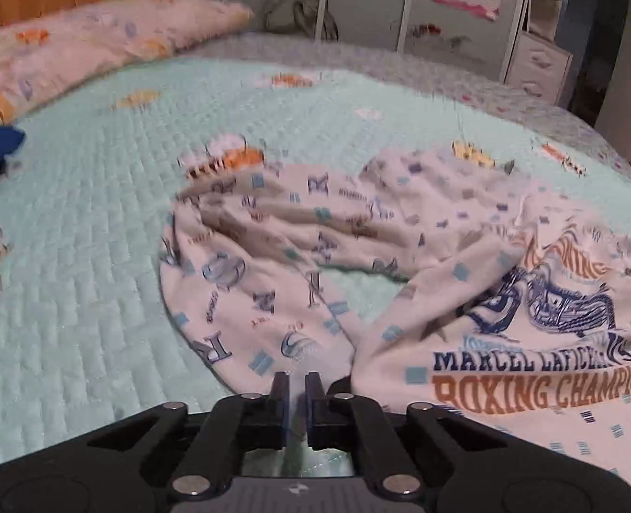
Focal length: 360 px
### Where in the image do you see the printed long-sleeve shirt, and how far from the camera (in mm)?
[509, 329], 228mm

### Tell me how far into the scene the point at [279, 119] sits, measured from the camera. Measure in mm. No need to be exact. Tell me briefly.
Depth: 492mm.

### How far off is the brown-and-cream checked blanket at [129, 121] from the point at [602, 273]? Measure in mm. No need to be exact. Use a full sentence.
This image doesn't seem to have a brown-and-cream checked blanket in it.

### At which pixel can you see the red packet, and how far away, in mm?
I'd need a view that shows the red packet, and this one doesn't.

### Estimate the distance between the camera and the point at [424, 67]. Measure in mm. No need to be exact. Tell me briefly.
It's 1138mm away.

